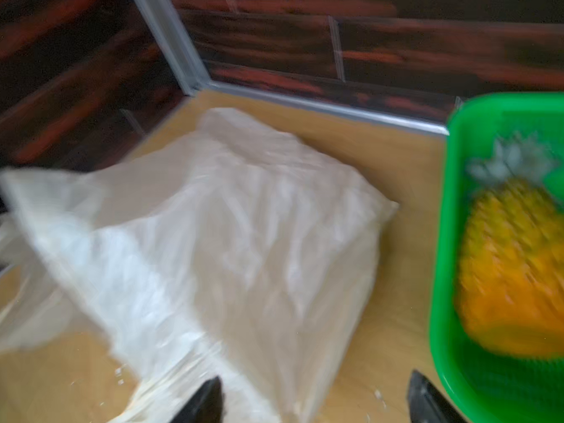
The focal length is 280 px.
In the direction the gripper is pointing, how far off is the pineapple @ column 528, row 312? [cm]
11.4
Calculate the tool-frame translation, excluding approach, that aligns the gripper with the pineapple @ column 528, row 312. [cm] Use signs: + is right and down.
+17.4, +6.6
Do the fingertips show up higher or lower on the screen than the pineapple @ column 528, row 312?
lower
